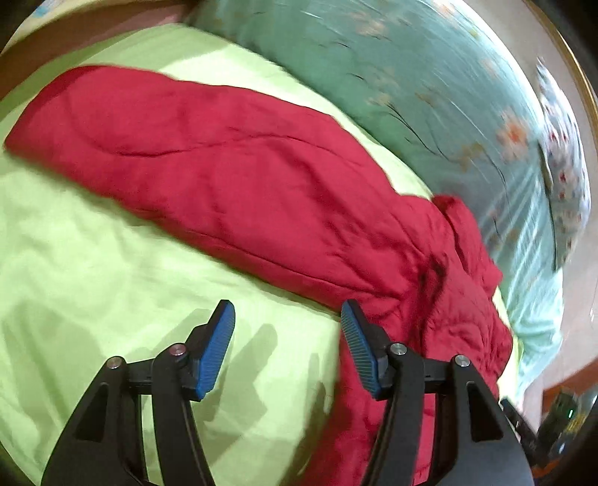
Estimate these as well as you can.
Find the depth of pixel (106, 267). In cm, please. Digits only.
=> 10.7
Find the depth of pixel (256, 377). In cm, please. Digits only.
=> 12.8
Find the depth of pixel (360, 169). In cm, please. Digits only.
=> 17.5
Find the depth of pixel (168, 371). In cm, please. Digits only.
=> 6.0
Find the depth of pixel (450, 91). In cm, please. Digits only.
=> 22.4
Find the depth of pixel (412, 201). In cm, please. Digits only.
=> 26.2
